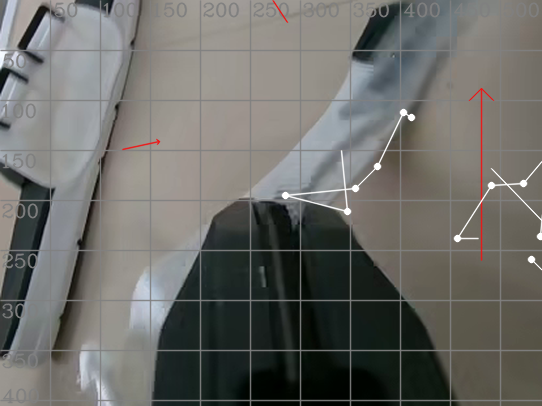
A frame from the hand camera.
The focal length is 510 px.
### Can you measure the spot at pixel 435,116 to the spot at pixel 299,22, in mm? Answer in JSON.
{"estimate_mm": 86}

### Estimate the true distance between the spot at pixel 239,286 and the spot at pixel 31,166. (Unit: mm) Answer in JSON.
{"estimate_mm": 262}

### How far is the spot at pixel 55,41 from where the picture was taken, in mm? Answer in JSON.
{"estimate_mm": 286}

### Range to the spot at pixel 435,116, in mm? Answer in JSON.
{"estimate_mm": 120}

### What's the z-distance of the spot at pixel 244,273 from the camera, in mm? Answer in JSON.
{"estimate_mm": 67}

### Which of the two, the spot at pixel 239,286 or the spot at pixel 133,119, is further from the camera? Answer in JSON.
{"estimate": "spot at pixel 133,119"}

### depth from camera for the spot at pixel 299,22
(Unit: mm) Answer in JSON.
{"estimate_mm": 187}

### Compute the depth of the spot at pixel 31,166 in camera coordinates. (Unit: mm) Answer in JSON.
{"estimate_mm": 287}

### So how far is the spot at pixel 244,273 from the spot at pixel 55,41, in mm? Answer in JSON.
{"estimate_mm": 272}

